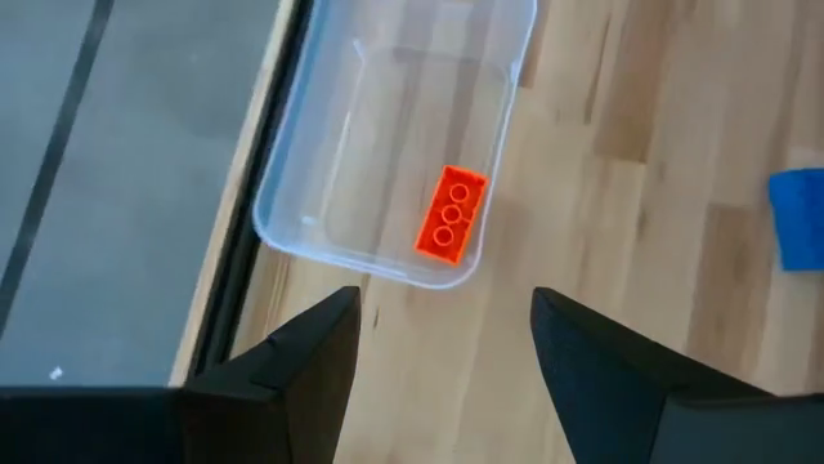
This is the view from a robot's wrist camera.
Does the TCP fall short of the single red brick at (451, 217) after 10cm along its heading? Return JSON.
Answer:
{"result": true}
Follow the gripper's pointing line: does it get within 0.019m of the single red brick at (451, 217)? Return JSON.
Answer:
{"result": false}
